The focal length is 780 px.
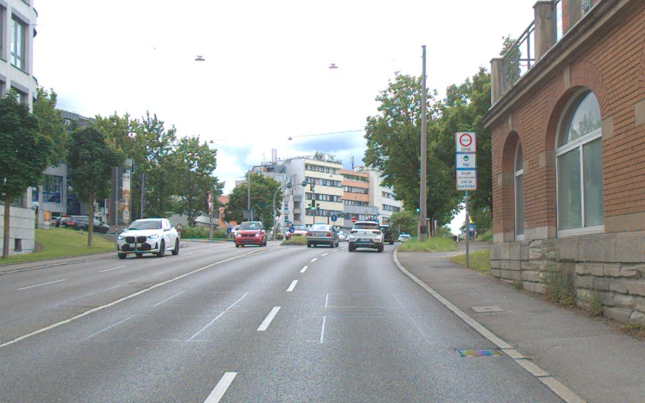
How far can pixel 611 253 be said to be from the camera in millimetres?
11074

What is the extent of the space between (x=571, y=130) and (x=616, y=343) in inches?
238

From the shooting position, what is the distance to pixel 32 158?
110 ft

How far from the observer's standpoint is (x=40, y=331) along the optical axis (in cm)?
1098

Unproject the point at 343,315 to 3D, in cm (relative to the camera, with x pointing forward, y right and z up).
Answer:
(1263, 34, -176)

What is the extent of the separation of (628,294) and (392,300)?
5278 millimetres

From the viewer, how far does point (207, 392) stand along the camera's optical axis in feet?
22.9

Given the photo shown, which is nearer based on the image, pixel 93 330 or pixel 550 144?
pixel 93 330

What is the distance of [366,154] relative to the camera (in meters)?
56.5

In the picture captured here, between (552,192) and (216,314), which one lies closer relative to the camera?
(216,314)

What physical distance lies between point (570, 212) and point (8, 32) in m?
32.0

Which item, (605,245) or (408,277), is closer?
(605,245)

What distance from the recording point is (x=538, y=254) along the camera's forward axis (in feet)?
50.1

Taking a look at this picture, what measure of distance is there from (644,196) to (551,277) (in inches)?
151

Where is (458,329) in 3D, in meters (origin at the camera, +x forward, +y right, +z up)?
(11.00, 1.92, -1.73)

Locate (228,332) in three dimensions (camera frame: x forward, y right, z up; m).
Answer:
(10.70, -1.27, -1.70)

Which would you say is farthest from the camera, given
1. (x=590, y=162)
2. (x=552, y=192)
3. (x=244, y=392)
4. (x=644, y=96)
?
(x=552, y=192)

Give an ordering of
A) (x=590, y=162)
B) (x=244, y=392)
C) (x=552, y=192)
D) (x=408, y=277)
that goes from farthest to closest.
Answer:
(x=408, y=277)
(x=552, y=192)
(x=590, y=162)
(x=244, y=392)

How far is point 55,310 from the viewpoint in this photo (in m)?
13.3

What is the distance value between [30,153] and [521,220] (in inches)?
855

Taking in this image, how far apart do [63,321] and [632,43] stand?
29.9ft

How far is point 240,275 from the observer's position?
21224 mm

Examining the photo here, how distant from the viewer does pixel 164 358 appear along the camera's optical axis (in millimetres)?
8644
